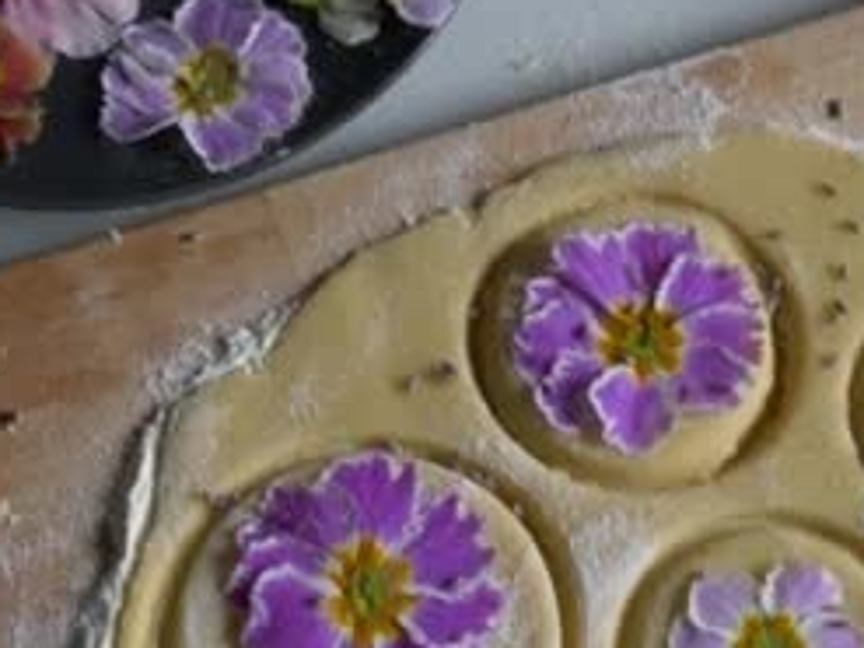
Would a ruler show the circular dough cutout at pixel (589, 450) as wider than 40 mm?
yes
